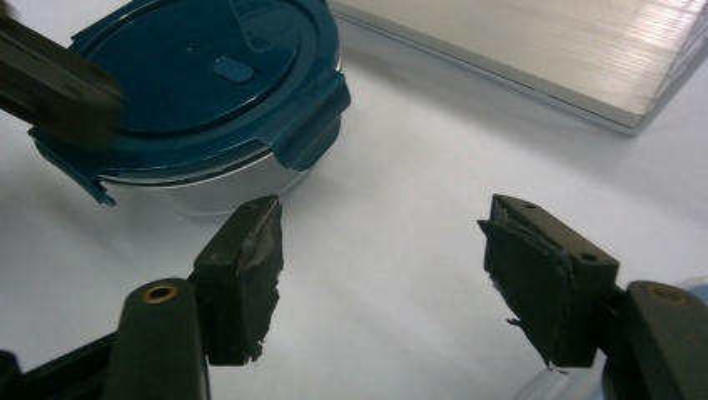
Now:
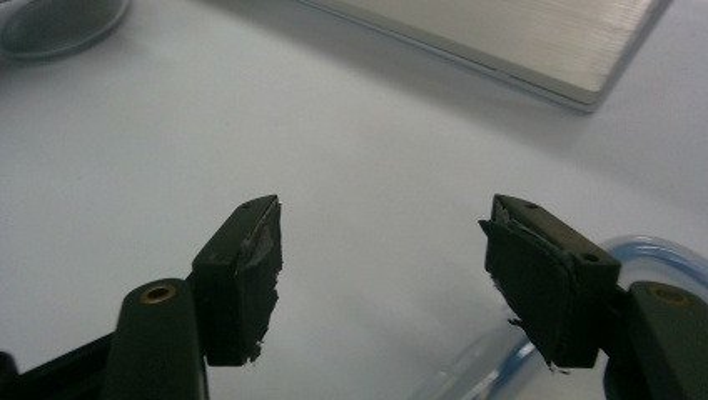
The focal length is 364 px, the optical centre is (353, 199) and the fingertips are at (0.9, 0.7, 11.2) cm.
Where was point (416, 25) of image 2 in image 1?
[451, 41]
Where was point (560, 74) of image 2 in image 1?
[601, 95]
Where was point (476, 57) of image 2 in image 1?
[513, 75]
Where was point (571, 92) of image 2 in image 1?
[614, 114]
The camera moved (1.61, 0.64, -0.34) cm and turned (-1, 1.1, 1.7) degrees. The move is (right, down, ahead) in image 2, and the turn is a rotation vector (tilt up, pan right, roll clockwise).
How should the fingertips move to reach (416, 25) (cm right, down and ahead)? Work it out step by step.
Match in image 1: (451, 41)
Lens distortion: small
Without the rotation = (451, 41) rotated by (1, -1.1, -1.7) degrees = (439, 31)
Shift in x = 439 - 416 = 23 px
Pixels from centre = 439 - 353 = 86 px
Depth = (focal length × move right - pixels from centre × move ahead) / shift = (364 × 1.61 - 86 × (-0.34)) / 23 = (586.04 - (-29.24)) / 23 = 615.28 / 23 = 26.8 cm
Right of the camera ≈ 4.7 cm
Down from the camera ≈ -12.9 cm
From the fingertips = (right, down, depth) - fingertips = (4.7, -12.9, 26.8) - (0.9, 0.7, 11.2) = (3.8, -13.6, 15.6) cm
Is that point where the fingertips would close? no
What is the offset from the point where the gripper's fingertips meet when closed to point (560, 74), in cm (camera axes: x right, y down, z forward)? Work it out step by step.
Match in image 1: (601, 95)
Lens distortion: small
Without the rotation = (601, 95) rotated by (1, -1.1, -1.7) degrees = (589, 82)
Shift in x = 589 - 560 = 29 px
Pixels from centre = 589 - 353 = 236 px
Depth = (focal length × move right - pixels from centre × move ahead) / shift = (364 × 1.61 - 236 × (-0.34)) / 29 = (586.04 - (-80.24)) / 29 = 666.28 / 29 = 23.0 cm
Right of the camera ≈ 13.2 cm
Down from the camera ≈ -8.0 cm
From the fingertips = (right, down, depth) - fingertips = (13.2, -8.0, 23.0) - (0.9, 0.7, 11.2) = (12.3, -8.7, 11.8) cm
Is that point where the fingertips would close? no
